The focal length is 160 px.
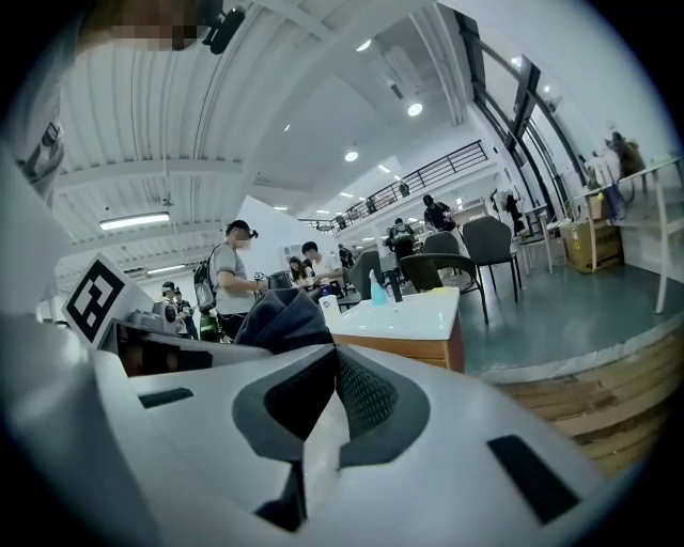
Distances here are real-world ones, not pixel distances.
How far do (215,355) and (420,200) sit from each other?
641.6 cm

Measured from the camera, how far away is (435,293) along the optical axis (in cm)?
68.2

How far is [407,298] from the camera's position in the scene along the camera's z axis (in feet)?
2.671

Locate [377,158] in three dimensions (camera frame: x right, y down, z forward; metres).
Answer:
(1.406, -3.991, 5.107)

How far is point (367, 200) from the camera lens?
6310mm

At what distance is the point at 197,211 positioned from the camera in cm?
239.3

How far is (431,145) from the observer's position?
4.265 metres

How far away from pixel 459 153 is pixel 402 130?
2.024 metres

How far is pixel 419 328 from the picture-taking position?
1.503 feet

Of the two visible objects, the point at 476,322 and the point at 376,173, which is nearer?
the point at 476,322

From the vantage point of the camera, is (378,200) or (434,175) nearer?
(434,175)

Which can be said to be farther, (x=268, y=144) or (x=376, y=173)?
(x=376, y=173)

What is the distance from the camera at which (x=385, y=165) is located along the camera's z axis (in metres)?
5.375

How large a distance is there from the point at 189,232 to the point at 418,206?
6720mm

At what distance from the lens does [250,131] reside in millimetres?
1419

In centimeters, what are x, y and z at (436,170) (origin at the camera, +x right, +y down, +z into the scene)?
(335.5, -338.6, 455.4)

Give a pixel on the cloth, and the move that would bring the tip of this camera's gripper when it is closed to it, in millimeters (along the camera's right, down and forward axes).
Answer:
[279, 319], offset (-40, -13, 13)

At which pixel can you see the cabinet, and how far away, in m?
(417, 348), 0.453 m

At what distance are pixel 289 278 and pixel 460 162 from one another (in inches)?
246.10
